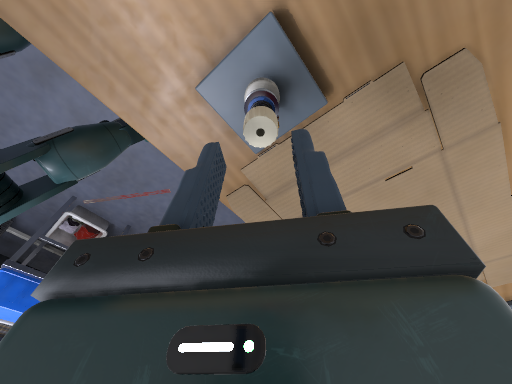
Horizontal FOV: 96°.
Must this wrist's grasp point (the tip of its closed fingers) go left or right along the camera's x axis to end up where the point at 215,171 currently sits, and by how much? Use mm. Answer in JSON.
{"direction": "left", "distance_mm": 23}

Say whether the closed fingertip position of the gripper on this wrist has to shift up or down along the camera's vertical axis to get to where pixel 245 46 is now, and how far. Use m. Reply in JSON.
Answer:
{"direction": "up", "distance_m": 0.107}

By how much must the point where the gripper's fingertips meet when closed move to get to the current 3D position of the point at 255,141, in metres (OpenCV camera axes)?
(-0.001, -0.012, 0.029)

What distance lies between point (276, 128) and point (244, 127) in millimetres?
24

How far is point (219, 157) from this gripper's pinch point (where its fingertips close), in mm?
25

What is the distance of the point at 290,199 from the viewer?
1.182 ft

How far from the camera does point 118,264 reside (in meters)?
0.07

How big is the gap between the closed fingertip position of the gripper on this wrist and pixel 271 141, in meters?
0.03

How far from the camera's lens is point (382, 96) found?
260mm

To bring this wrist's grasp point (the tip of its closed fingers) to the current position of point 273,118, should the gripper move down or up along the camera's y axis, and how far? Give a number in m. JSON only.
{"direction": "up", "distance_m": 0.027}

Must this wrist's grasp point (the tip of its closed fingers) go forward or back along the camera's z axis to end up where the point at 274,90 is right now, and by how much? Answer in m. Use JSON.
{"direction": "forward", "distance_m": 0.077}

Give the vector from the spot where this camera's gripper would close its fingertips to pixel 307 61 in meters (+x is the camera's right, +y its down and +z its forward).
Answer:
(0.053, -0.109, 0.093)

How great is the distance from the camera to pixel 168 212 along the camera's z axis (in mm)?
99

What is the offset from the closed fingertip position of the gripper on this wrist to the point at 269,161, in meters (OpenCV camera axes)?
(0.018, -0.014, 0.168)

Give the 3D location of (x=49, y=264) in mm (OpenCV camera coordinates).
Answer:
(-1750, 615, 1967)

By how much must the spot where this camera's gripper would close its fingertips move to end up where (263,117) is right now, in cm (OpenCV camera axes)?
(0.5, -2.6, 1.6)

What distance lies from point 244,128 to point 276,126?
0.93 inches

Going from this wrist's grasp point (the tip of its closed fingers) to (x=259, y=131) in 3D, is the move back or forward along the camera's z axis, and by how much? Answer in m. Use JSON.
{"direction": "forward", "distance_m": 0.033}

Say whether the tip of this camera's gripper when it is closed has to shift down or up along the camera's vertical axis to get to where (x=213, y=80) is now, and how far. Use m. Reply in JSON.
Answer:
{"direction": "up", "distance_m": 0.085}

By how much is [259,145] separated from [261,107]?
2.9 centimetres
